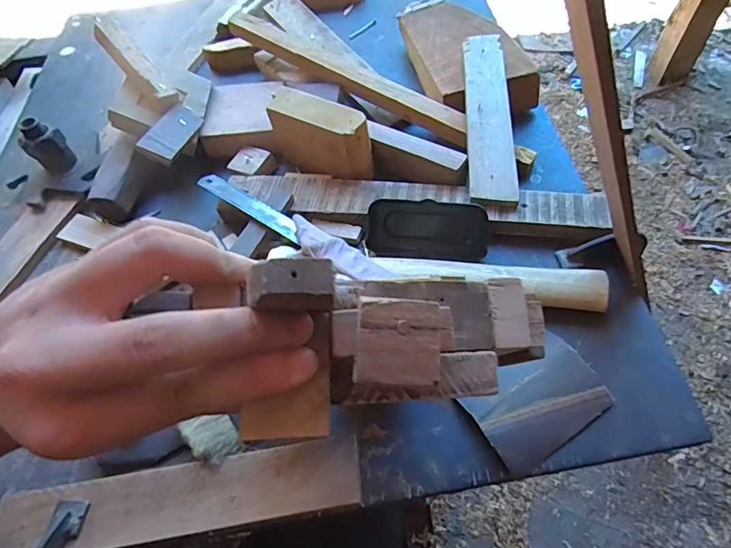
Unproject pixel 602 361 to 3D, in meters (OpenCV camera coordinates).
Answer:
(0.189, 0.070, 0.368)

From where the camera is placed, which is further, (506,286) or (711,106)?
(711,106)

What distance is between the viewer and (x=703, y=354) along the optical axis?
3.683 ft

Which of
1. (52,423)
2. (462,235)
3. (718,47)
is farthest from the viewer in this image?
(718,47)

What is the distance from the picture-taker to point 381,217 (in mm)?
438

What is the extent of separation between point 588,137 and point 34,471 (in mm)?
1629

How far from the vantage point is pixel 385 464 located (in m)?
0.351

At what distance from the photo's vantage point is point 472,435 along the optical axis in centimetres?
34.9

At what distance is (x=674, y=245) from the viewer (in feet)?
4.275

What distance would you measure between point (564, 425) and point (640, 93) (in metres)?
1.733

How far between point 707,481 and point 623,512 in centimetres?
20.2

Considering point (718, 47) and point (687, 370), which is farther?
point (718, 47)

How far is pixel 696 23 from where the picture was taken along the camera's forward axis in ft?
4.880

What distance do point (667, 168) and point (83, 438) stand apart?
1.711 m

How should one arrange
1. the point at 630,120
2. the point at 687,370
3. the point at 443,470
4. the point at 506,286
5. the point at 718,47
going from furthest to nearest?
the point at 718,47 → the point at 630,120 → the point at 687,370 → the point at 443,470 → the point at 506,286

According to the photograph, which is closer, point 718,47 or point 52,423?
point 52,423

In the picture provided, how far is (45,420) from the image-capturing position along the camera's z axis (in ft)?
0.539

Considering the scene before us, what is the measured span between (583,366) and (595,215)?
0.147m

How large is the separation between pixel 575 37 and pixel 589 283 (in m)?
1.837

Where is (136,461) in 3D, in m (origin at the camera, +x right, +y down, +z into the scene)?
(-0.170, 0.140, 0.373)

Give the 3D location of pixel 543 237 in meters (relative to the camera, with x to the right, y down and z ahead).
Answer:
(0.168, -0.035, 0.438)

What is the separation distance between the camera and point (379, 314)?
176 mm

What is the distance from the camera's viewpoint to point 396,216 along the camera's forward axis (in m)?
0.439
